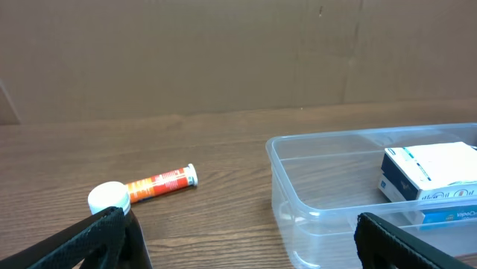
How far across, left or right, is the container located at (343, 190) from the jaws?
Right: 15.7 cm.

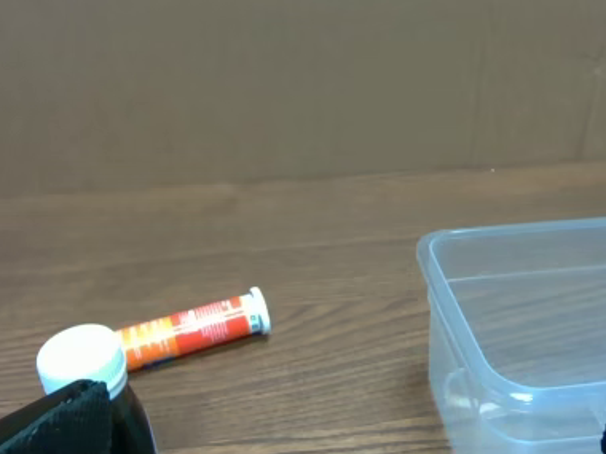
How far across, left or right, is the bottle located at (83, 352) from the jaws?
Left: 10.4 cm.

